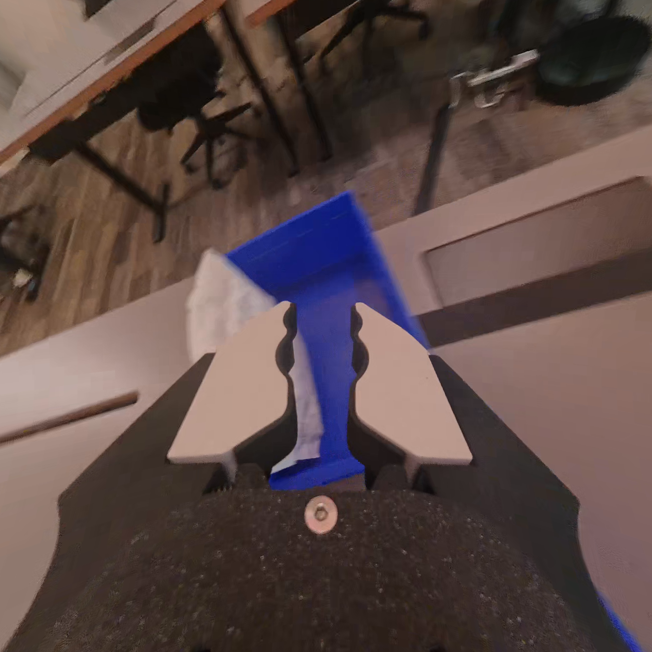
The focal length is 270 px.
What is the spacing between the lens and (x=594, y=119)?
1088 millimetres

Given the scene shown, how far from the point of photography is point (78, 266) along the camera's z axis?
209.9 centimetres

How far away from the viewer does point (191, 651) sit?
3.6 centimetres

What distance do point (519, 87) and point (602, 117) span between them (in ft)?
1.24

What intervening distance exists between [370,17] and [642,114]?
1.41 meters

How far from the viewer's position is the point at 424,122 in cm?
138.2

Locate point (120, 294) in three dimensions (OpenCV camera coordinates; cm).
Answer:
(-134.8, -20.3, 179.0)

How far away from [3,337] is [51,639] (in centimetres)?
325.8

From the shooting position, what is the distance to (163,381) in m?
0.39

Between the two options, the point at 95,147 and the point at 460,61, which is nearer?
the point at 460,61

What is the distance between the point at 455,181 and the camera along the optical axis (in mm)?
1217

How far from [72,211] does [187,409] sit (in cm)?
345.9

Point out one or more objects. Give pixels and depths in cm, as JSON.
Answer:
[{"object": "white paper bag", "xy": [218, 300], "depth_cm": 26.0}, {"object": "blue bin", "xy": [317, 254], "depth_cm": 39.8}]

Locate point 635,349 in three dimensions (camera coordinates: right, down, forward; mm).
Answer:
(302, 23, 267)

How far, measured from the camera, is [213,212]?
5.704ft

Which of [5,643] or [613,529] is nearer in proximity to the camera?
[613,529]

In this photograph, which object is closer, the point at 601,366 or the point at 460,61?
the point at 601,366

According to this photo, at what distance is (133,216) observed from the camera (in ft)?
6.79
